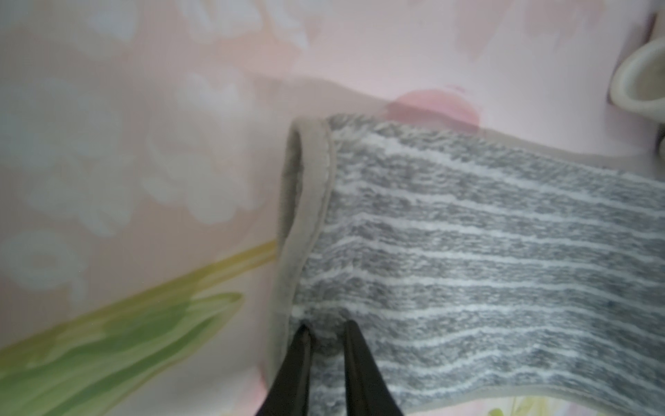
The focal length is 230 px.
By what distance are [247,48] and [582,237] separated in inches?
6.97

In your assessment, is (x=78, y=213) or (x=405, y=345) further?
(x=405, y=345)

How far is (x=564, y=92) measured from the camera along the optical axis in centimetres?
11.3

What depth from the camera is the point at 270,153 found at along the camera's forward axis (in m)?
0.078

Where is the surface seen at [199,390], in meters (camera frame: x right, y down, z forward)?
(-0.048, 0.065, 0.086)

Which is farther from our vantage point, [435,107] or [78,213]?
[435,107]

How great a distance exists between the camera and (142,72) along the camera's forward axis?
6.4 cm

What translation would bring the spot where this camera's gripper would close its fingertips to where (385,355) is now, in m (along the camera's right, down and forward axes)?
(0.025, 0.013, 0.008)

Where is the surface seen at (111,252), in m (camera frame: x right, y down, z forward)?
(-0.065, 0.014, 0.070)

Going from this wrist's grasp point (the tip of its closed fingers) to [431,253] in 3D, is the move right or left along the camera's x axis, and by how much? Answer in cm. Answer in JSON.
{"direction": "right", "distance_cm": 4.3}

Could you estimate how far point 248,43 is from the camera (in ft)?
0.230

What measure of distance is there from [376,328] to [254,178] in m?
0.077

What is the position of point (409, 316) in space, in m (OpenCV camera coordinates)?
(0.035, 0.046, 0.102)

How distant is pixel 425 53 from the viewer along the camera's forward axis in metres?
0.088

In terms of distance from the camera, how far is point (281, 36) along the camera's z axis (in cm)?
7.2

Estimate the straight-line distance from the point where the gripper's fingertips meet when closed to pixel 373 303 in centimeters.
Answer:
2.2

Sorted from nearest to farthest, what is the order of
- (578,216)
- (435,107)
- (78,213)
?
1. (78,213)
2. (435,107)
3. (578,216)

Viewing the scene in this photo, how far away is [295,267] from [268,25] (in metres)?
0.074

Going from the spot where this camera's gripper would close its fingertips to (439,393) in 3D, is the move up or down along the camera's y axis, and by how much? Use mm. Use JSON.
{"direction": "down", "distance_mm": 38}

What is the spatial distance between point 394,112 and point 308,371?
0.303 ft

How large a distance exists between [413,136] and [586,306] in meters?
0.151

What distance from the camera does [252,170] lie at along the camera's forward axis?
7.7cm

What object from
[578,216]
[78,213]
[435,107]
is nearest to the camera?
[78,213]

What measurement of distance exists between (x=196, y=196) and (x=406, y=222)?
7.6cm

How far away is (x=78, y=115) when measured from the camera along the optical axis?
6.1 cm

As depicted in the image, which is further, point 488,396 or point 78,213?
point 488,396

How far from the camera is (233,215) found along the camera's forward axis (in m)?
0.078
